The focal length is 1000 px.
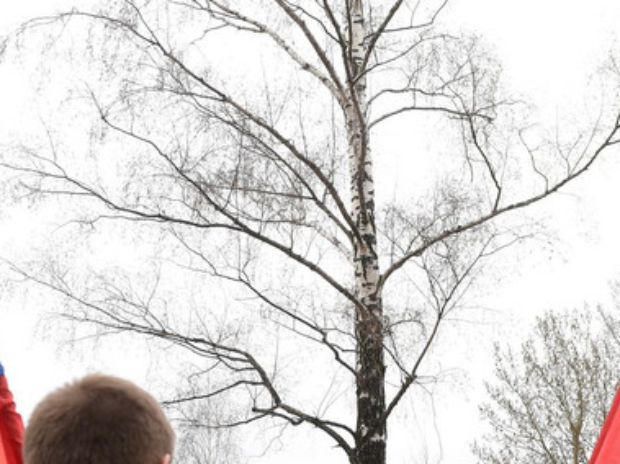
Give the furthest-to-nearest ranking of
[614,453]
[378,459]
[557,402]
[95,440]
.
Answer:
1. [557,402]
2. [378,459]
3. [614,453]
4. [95,440]

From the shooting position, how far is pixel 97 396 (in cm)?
204

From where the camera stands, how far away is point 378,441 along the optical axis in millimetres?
7782

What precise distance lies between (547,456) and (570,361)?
224 centimetres

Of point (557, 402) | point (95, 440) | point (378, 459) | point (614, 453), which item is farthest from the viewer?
point (557, 402)

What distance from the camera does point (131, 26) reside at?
28.1 ft

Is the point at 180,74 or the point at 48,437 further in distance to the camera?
the point at 180,74

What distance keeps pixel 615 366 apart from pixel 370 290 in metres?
15.1

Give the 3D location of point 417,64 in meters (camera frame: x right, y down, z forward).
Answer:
(0.98, -1.52, 9.10)

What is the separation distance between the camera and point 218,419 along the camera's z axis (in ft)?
31.5

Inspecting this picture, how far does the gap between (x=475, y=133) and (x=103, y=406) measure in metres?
7.17

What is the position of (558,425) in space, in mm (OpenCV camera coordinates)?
(5406, 4212, 21509)

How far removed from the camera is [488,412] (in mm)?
22505

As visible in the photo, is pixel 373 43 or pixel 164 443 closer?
pixel 164 443

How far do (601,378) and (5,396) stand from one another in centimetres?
2011

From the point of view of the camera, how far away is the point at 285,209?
28.4 feet

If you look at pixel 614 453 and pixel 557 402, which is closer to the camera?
pixel 614 453

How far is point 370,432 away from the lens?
25.6ft

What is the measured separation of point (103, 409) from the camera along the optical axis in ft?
6.62

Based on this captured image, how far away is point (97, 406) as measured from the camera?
6.64 feet

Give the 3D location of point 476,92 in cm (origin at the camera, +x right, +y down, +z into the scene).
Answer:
(148, -124, 888)

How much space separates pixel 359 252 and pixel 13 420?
17.6ft

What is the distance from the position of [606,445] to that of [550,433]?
19.3 m
